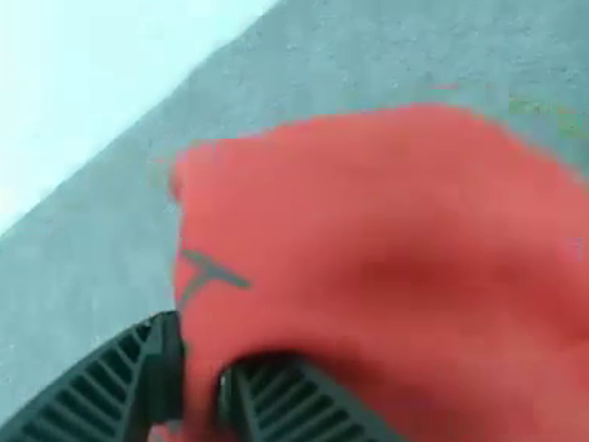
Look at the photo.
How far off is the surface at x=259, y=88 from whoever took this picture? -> 535 mm
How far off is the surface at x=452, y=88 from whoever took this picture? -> 500 mm
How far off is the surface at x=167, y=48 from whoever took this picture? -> 503 mm
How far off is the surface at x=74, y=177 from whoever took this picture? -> 514 mm
